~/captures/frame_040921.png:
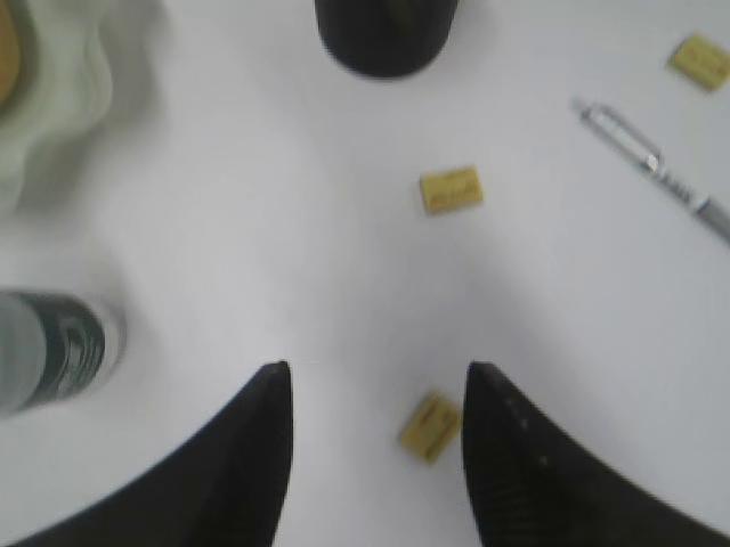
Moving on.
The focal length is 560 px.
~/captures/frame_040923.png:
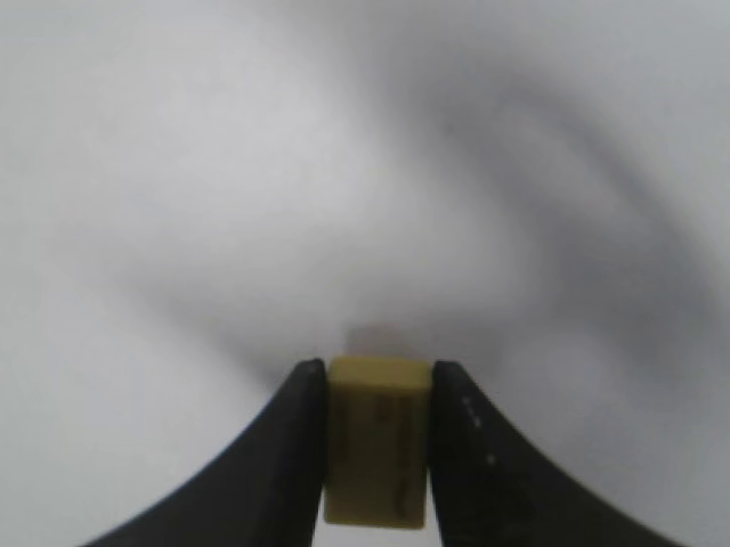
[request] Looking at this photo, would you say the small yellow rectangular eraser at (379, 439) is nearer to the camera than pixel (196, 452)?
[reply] yes
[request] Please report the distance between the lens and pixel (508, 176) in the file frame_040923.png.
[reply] 12.3 cm
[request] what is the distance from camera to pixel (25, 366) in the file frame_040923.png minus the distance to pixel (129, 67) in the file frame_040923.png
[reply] 2.2 cm
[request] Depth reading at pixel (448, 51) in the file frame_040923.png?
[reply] 11.7 cm
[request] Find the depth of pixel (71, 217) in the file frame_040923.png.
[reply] 13.4 cm
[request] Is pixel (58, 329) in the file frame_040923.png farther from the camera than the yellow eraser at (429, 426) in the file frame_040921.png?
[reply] no
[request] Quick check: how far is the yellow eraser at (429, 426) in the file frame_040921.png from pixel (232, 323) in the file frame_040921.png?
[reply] 11.8 cm
